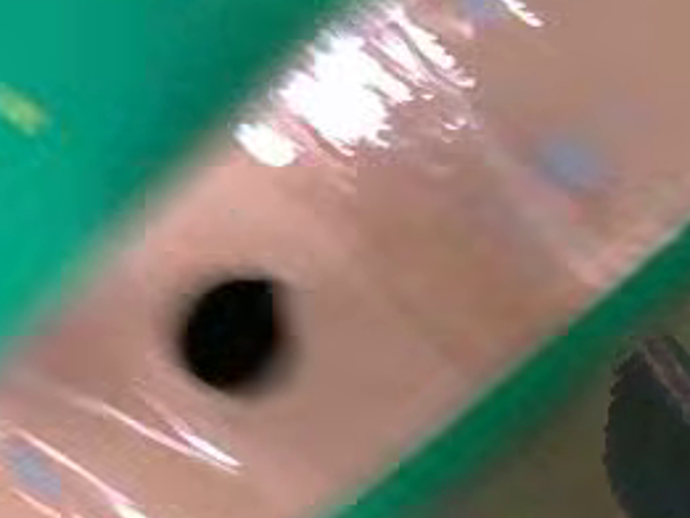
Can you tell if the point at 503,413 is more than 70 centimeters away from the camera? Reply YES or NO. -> NO
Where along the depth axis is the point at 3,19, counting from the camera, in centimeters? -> About 41.1 centimeters from the camera.
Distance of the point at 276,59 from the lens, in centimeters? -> The camera is 40.9 centimeters from the point at 276,59.
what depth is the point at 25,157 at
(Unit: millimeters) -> Estimated at 427 millimeters.
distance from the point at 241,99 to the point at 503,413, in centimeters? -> ~15.1 centimeters
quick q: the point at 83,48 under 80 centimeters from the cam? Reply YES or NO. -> YES
